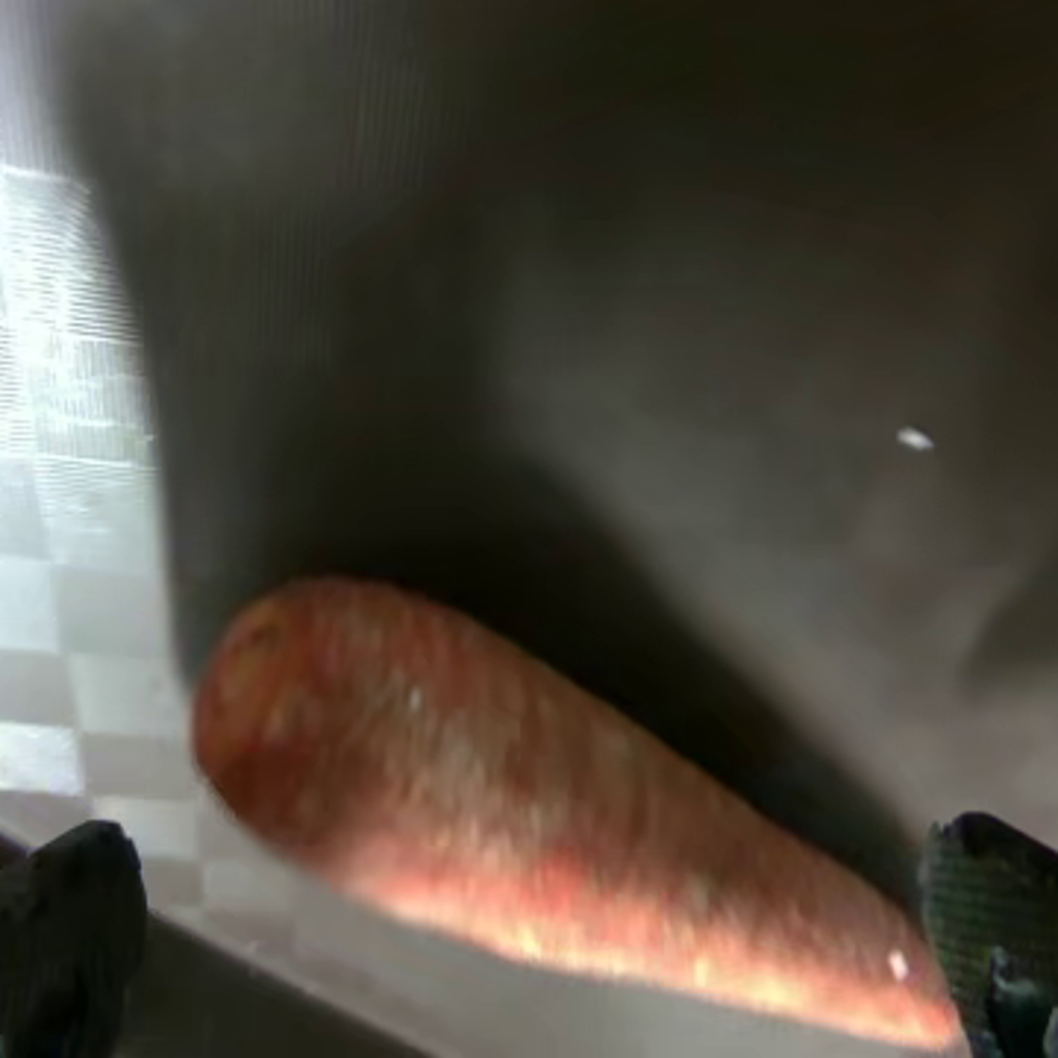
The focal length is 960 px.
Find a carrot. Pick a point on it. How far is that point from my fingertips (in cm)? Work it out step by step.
Where the fingertips would meet: pixel (518, 868), depth: about 9.5 cm
Carrot: pixel (412, 759), depth: about 7.7 cm
Ahead = object depth - fingertip depth = 7.7 - 9.5 = -1.8 cm
Right of the fingertips: about -0.8 cm
Down from the fingertips: about -1.5 cm
Distance = sqrt(ahead^2 + right^2 + down^2) = sqrt((-1.8)^2 + (-0.8)^2 + (-1.5)^2) = 2.5 cm
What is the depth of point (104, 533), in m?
0.089
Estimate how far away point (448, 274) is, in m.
0.074
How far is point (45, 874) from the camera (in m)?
0.079
